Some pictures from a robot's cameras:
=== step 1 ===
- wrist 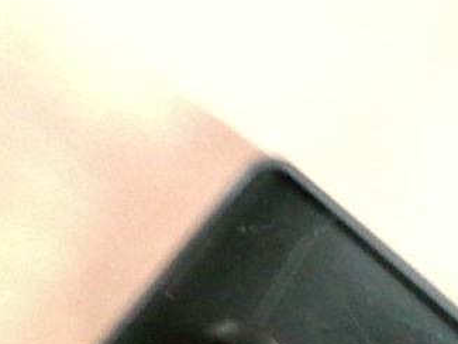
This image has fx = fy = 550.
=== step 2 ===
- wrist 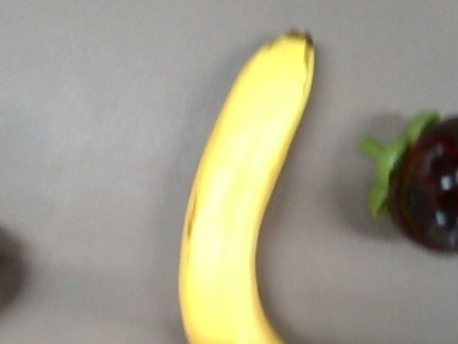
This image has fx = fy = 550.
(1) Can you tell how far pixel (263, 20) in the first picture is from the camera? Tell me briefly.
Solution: The depth is 0.326 metres.
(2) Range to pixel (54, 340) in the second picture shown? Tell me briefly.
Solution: The depth is 0.295 metres.
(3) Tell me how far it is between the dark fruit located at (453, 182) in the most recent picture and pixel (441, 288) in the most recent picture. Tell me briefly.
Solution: I'd say 0.076 metres.
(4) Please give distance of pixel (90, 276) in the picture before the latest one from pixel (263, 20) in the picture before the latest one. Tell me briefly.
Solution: I get 0.191 metres.
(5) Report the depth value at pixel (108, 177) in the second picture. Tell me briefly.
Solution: Looks like 0.293 metres.
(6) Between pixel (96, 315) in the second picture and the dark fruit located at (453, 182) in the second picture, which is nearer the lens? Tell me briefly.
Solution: The dark fruit located at (453, 182) in the second picture is in front.
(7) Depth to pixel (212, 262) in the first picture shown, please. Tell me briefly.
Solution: Maybe 0.338 metres.
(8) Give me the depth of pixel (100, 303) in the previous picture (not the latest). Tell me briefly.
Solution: Somewhere near 0.352 metres.
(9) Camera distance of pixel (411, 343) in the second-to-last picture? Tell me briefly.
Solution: Close to 0.324 metres.
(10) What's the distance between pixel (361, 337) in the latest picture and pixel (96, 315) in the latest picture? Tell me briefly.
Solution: Looks like 0.144 metres.
